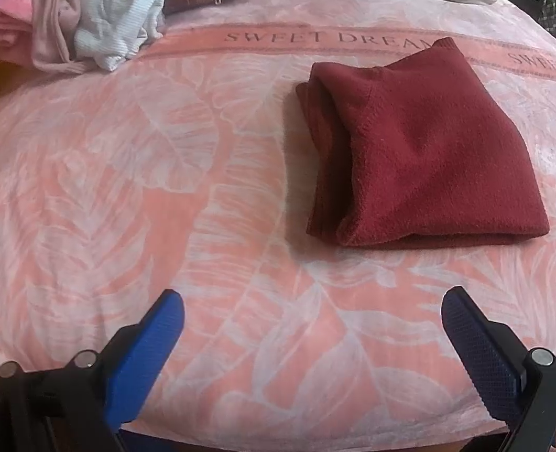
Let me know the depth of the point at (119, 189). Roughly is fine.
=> 349 mm
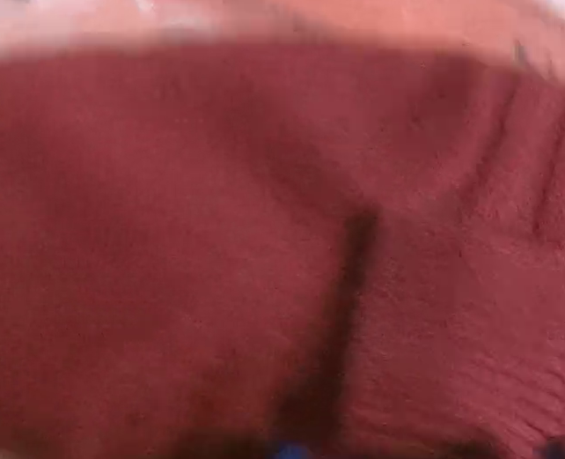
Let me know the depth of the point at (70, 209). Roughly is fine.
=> 160 mm
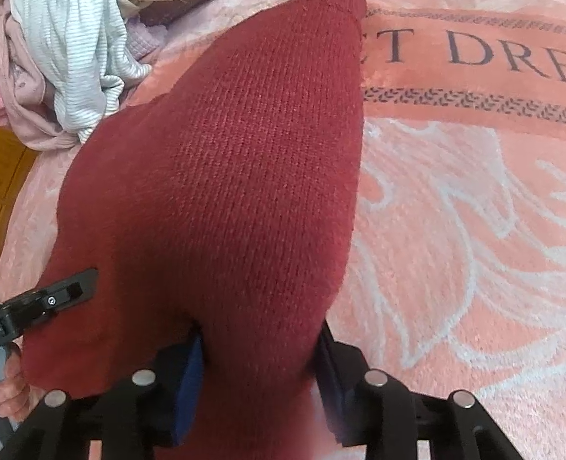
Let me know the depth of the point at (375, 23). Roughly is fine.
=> 202 mm
